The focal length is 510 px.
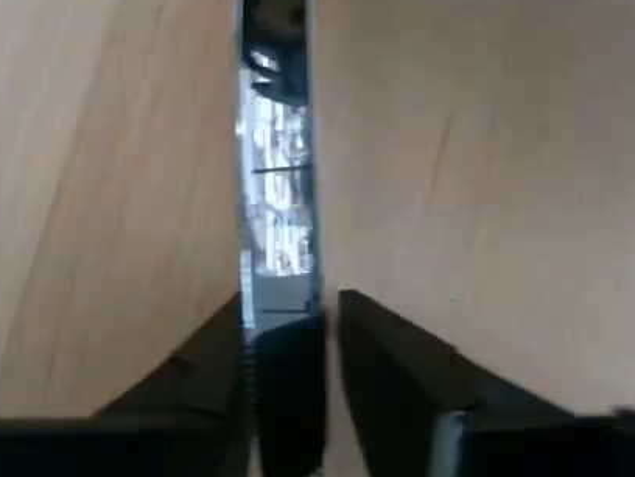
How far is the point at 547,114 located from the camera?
12.9cm

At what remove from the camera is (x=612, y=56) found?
13.5 centimetres

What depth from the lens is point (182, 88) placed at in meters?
0.11

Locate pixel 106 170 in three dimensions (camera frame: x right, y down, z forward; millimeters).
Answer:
(-45, -15, 104)

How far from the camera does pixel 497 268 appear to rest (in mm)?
121

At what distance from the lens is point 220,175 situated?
0.358 feet

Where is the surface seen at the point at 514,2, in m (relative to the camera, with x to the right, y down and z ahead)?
(0.048, -0.058, 0.131)

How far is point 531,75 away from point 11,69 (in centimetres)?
12.0

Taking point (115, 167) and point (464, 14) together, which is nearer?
point (115, 167)

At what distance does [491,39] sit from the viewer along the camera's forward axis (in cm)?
12.8

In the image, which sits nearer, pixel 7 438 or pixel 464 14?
pixel 7 438

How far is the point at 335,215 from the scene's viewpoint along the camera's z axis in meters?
0.11

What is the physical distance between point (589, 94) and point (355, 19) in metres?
0.06

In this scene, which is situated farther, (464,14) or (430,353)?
(464,14)

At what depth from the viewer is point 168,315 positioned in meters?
0.10

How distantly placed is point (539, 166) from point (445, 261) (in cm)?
3.3

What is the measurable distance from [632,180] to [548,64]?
0.112 ft

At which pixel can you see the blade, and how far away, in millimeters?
(276, 189), 94 millimeters
